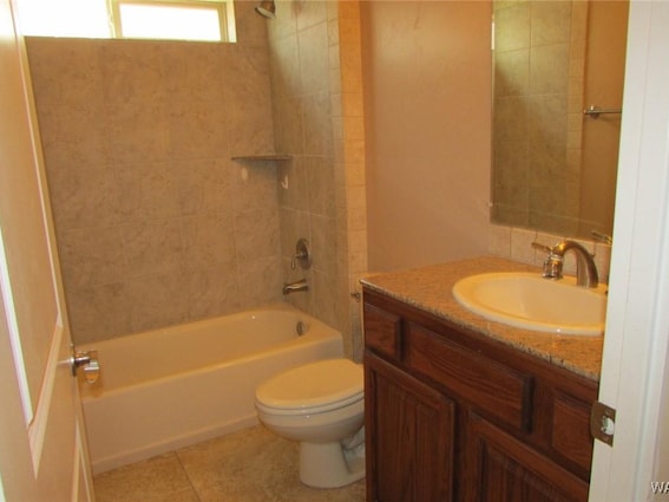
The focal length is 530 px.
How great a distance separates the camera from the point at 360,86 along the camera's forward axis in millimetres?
2327

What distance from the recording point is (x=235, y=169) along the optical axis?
302cm

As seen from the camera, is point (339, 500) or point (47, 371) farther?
point (339, 500)

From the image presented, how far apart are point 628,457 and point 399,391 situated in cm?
94

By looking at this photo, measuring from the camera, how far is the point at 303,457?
2130 mm

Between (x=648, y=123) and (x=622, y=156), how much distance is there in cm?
5

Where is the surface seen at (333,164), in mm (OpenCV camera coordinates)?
(-6, -403, 2459)

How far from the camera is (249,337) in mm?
3165

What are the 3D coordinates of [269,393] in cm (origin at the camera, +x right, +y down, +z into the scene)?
(-25, 54, 201)

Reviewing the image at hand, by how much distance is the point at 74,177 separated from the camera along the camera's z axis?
2.68 meters

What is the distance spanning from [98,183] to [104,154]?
0.16 meters

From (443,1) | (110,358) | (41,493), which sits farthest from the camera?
(110,358)

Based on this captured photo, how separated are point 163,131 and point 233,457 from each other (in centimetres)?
169

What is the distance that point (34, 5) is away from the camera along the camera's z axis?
8.43 feet

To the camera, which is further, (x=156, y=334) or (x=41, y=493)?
(x=156, y=334)

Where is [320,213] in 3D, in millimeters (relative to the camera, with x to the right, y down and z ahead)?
(-72, -192, 2681)

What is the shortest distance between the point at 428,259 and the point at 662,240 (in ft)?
5.04

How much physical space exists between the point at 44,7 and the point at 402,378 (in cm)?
247

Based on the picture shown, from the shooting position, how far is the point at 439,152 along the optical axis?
2002 mm

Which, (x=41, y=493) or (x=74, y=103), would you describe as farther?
(x=74, y=103)

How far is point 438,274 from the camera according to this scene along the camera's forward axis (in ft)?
5.49

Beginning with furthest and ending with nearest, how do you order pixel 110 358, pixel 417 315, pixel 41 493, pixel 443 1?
pixel 110 358
pixel 443 1
pixel 417 315
pixel 41 493

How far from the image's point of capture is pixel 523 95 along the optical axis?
5.48 feet
